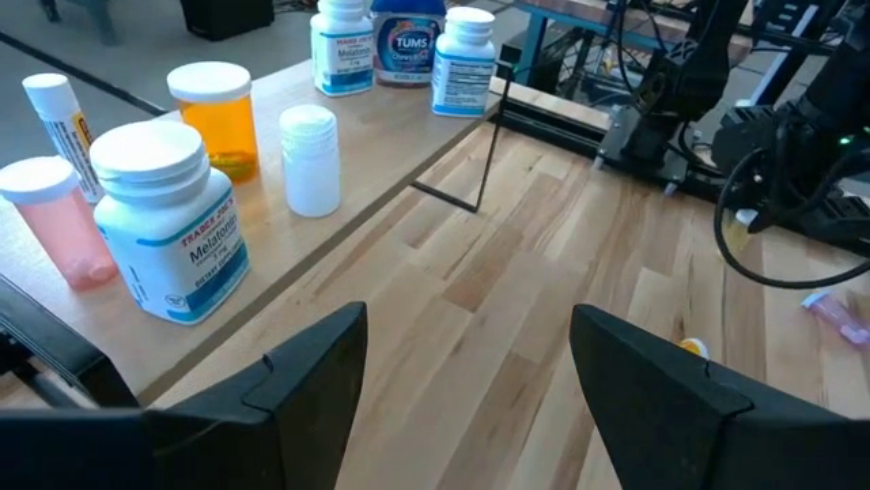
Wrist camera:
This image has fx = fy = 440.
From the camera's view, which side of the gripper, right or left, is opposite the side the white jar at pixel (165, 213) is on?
right
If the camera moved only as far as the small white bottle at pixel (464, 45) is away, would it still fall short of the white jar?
no
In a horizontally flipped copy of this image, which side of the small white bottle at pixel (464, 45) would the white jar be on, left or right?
right
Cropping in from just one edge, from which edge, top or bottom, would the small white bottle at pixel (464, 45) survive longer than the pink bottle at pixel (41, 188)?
bottom
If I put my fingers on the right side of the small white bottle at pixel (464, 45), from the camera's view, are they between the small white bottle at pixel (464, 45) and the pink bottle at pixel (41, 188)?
no
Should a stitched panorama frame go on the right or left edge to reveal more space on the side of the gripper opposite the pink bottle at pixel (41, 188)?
right
